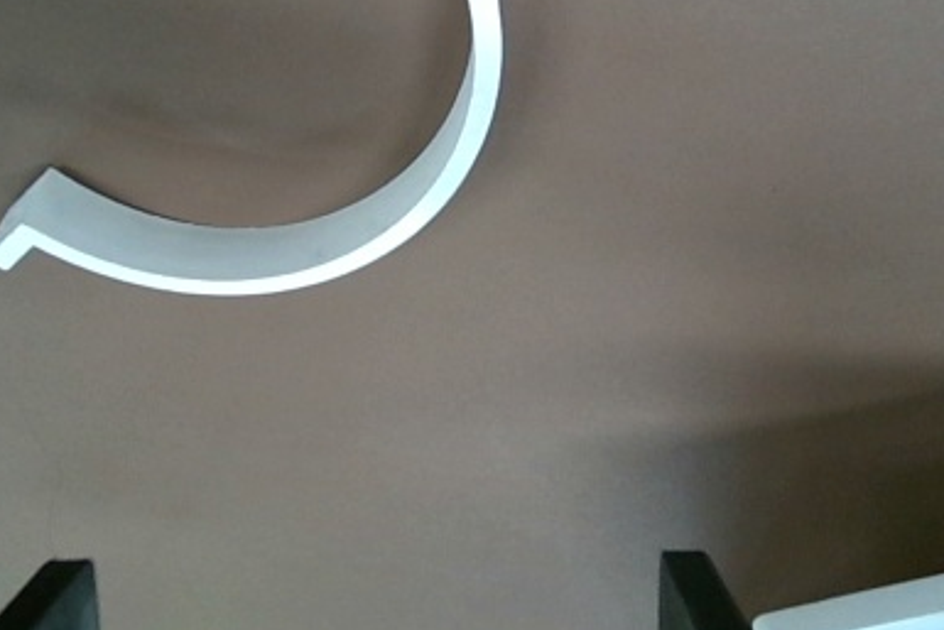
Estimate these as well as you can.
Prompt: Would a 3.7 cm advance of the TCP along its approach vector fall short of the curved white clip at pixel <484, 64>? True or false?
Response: True.

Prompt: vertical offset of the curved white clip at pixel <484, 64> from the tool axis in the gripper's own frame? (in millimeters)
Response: 94 mm up.

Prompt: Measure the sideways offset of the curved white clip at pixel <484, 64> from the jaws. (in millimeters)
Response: 20 mm right.

